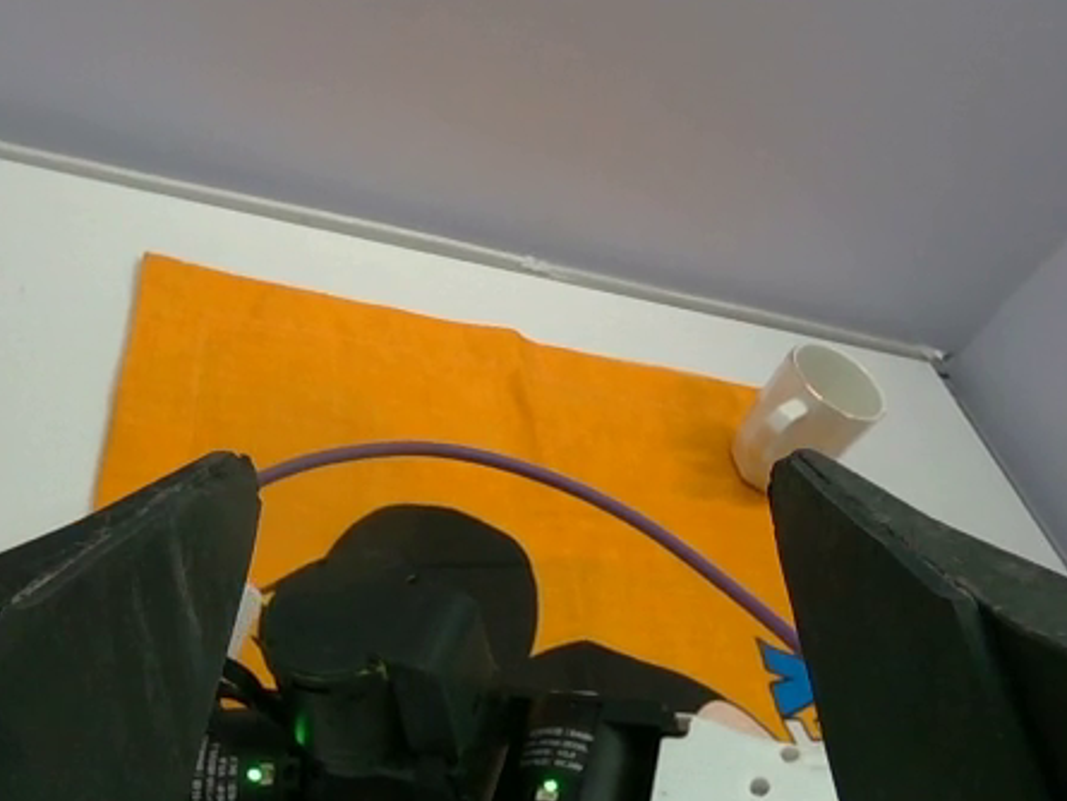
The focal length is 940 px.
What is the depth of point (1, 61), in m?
0.66
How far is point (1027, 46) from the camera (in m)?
0.81
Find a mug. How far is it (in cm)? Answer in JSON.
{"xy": [816, 408], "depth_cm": 68.9}
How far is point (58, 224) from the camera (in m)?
0.64
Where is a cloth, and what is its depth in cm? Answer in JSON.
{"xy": [377, 399], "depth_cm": 64.7}
